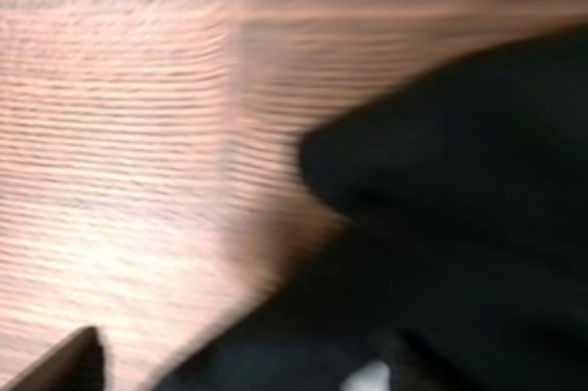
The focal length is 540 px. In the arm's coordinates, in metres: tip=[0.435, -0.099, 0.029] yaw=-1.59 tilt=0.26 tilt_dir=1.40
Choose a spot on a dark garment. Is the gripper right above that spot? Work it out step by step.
Dark garment: at (552, 183)
Going straight down, the gripper lands at: (286, 248)
Offset right in the image ≈ 0.052 m
Offset up in the image ≈ 0.024 m
Image right, in the arm's axes = (cos(yaw), sin(yaw)) = (cos(-1.59), sin(-1.59)) = (-0.019, -1.000)
Image up, in the arm's axes = (-sin(yaw), cos(yaw)) = (1.000, -0.019)
Move = offset right × image right + offset up × image up = 0.052 × (-0.019, -1.000) + 0.024 × (1.000, -0.019) = (0.023, -0.052) m
New position = tip + move = (0.435, -0.099) + (0.023, -0.052) = (0.458, -0.151) m
Length of the move = √(0.023² + (-0.052)²) = 0.057 m
Lined up (within 0.02 m)? 0.057 ≥ 0.02, so no
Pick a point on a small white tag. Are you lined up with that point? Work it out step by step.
Small white tag: at (367, 386)
Going straight down, the gripper lands at: (286, 248)
Offset right in the image ≈ 0.023 m
Offset up in the image ≈ -0.039 m
Image right, in the arm's axes = (cos(yaw), sin(yaw)) = (cos(-1.59), sin(-1.59)) = (-0.019, -1.000)
Image up, in the arm's axes = (-sin(yaw), cos(yaw)) = (1.000, -0.019)
Move = offset right × image right + offset up × image up = 0.023 × (-0.019, -1.000) + (-0.039) × (1.000, -0.019) = (-0.039, -0.022) m
New position = tip + move = (0.435, -0.099) + (-0.039, -0.022) = (0.396, -0.121) m
Length of the move = √((-0.039)² + (-0.022)²) = 0.045 m
Lined up (within 0.02 m)? 0.045 ≥ 0.02, so no
